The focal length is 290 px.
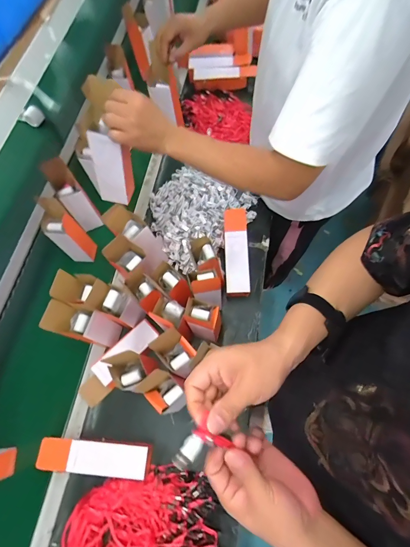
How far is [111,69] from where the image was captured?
3.164ft

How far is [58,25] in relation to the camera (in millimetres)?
502

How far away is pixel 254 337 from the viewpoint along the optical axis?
0.77 meters

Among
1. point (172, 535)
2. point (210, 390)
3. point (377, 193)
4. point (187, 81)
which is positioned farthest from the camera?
point (377, 193)

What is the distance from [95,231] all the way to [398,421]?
87.5 centimetres

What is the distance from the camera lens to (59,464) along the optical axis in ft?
2.10

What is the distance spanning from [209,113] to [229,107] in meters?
0.08

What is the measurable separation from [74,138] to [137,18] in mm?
648

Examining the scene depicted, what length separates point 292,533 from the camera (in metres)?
0.29

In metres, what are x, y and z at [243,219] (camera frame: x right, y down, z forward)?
(0.114, -0.159, 0.846)

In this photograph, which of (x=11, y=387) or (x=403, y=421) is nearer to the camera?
(x=403, y=421)

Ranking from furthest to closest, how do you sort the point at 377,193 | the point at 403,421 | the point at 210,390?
the point at 377,193, the point at 210,390, the point at 403,421

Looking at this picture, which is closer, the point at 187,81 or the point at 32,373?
the point at 32,373

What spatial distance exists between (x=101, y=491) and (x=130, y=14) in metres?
1.47

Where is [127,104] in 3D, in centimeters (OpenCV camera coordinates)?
(-13.1, -28.4, 48.2)

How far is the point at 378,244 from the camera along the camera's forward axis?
376 millimetres

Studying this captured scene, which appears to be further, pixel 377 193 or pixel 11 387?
pixel 377 193

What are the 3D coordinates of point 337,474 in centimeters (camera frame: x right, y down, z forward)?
(15.3, 23.1, 32.9)

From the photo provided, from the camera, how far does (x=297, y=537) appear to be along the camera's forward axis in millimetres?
287

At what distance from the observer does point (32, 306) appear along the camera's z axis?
89.7 cm

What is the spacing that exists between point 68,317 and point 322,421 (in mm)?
536

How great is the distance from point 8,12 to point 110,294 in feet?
1.57

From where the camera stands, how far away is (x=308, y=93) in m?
0.40
